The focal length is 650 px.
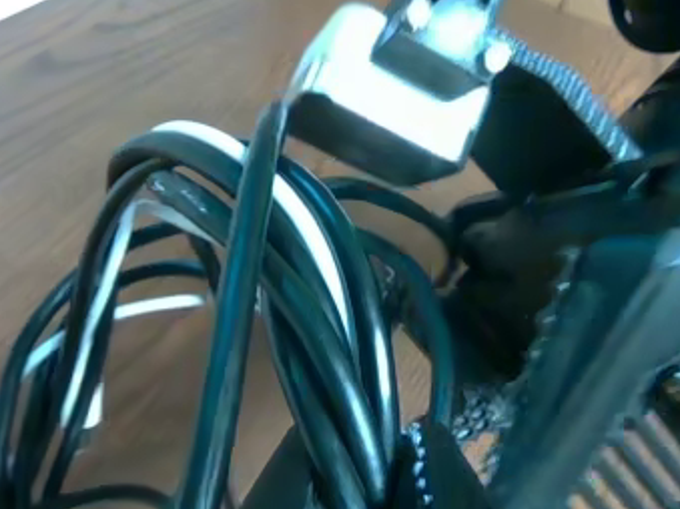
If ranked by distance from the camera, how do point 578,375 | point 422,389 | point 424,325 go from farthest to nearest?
point 422,389, point 424,325, point 578,375

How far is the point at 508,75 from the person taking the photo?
0.14 metres

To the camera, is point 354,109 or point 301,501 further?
point 354,109

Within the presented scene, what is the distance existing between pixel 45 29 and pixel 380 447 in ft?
2.02

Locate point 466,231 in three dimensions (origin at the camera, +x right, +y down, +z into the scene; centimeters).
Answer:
(3.9, -0.7, 19.8)

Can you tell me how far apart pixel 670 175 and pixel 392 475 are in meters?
0.09

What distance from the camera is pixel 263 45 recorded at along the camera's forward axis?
62.4 cm

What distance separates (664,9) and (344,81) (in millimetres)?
96

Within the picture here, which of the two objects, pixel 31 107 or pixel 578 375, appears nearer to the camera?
pixel 578 375

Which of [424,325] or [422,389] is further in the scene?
[422,389]

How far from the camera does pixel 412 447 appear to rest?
8.7cm

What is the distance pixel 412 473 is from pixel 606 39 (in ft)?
2.54

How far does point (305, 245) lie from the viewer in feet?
0.29

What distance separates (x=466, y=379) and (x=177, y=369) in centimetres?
22.0

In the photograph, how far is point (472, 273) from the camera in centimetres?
20.2

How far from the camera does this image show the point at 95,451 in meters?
0.34

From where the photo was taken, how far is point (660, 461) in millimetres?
110

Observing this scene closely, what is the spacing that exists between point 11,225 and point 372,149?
36.1 cm

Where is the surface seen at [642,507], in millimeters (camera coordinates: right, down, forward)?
(52, 44, 111)

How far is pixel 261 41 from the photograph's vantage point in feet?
2.05

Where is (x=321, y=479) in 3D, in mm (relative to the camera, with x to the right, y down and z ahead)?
(-2, 27, 80)

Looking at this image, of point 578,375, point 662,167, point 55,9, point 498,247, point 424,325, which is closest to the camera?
point 578,375

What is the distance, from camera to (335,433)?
0.268ft
